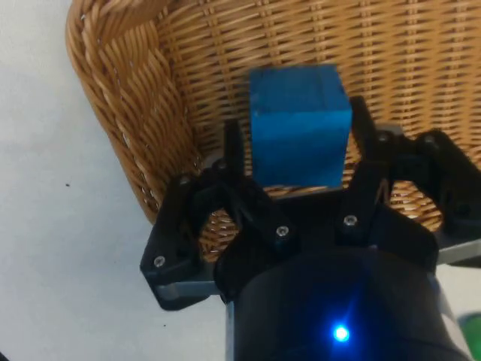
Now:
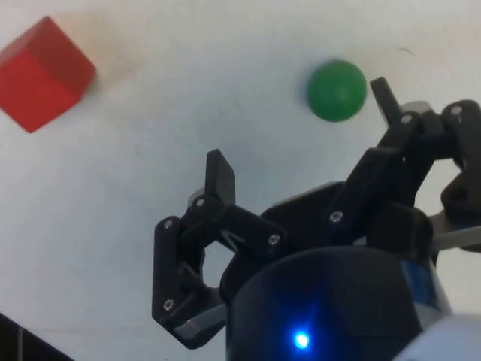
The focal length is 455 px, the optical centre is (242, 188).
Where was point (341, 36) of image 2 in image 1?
out of view
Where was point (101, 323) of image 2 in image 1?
out of view
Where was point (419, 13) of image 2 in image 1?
out of view
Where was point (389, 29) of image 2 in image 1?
out of view
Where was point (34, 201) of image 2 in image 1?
out of view
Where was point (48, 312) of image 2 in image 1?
out of view
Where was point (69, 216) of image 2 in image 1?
out of view
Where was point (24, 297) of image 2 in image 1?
out of view
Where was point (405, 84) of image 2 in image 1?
out of view
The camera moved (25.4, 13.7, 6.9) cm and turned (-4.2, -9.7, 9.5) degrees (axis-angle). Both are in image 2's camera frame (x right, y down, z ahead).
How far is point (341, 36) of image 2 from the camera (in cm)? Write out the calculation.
Match in image 1: out of view, so can't triangulate
Depth ≈ 32.5 cm
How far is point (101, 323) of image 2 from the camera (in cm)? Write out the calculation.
Match in image 1: out of view, so can't triangulate
Depth ≈ 59.4 cm
